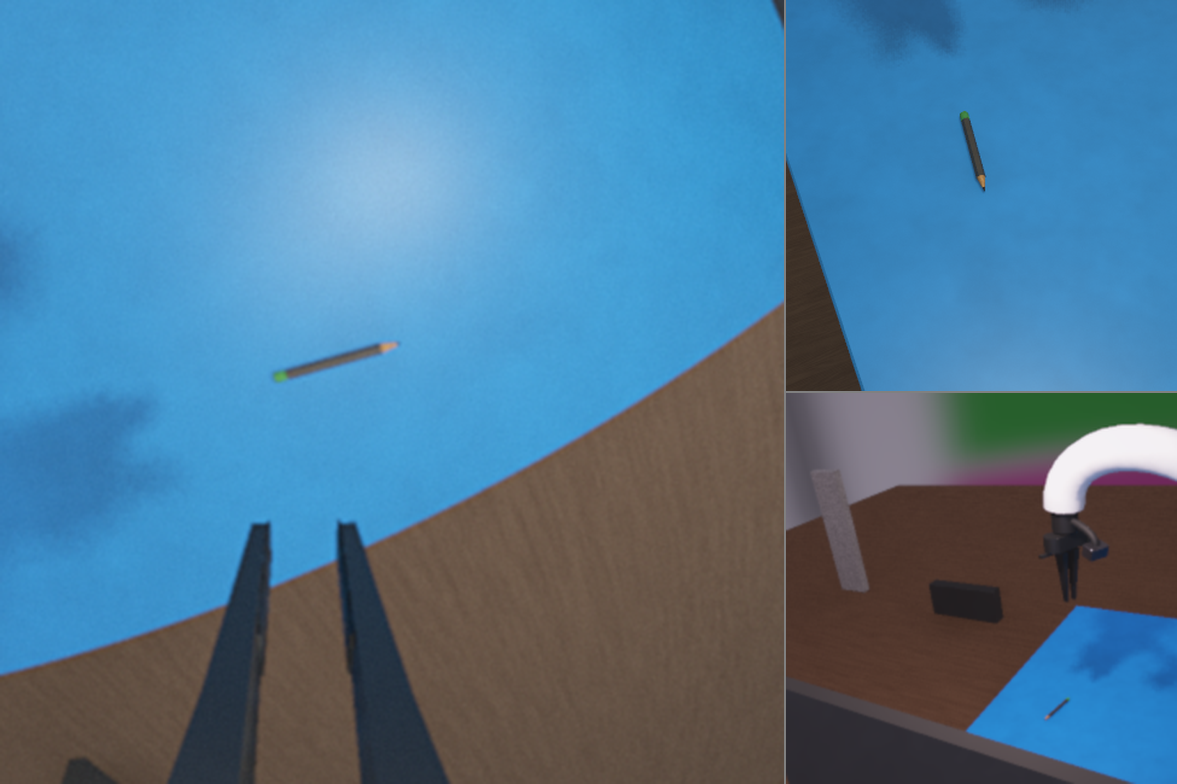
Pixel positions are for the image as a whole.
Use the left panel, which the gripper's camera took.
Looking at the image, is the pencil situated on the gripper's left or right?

Right

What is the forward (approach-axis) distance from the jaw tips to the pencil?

26.6 cm

